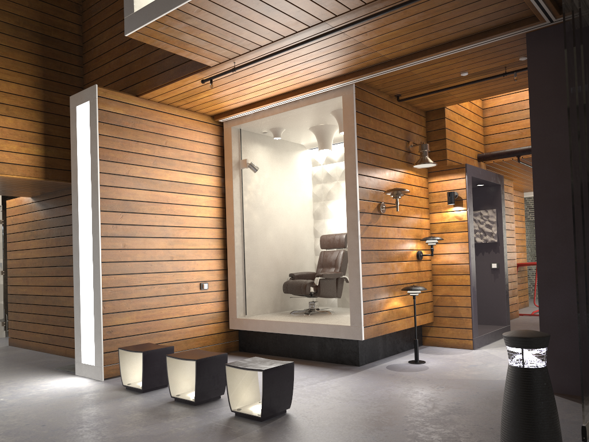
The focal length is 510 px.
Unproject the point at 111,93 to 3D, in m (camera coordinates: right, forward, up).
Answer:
(-1.96, 5.47, 1.64)

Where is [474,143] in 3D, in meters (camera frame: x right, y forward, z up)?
(2.56, 7.27, 1.48)

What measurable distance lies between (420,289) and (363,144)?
1.69 m

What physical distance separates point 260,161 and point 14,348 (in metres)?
4.65

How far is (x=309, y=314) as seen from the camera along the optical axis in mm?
6548

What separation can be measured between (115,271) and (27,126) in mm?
2113

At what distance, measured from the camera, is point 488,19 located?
411cm

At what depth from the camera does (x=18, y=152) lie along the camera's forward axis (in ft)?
19.1

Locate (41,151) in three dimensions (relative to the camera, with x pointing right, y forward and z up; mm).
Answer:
(-2994, 6033, 1122)

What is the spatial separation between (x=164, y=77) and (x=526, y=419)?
15.0 ft

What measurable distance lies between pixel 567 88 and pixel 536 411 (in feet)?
6.43

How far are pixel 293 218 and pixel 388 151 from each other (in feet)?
6.64

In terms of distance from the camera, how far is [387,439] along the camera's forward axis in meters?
3.29

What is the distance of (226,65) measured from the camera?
4.88m

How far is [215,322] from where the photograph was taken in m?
6.45

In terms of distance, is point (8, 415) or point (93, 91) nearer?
point (8, 415)

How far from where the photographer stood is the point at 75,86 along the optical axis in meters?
6.41

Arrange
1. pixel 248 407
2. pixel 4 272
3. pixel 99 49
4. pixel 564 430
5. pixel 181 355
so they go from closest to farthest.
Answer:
pixel 564 430 → pixel 248 407 → pixel 181 355 → pixel 99 49 → pixel 4 272

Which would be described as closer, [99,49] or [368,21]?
[368,21]

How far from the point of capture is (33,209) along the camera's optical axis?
7387 mm

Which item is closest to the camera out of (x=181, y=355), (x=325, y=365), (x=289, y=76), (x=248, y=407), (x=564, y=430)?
(x=564, y=430)

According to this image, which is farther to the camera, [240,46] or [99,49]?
[99,49]

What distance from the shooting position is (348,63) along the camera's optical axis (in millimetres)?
4923
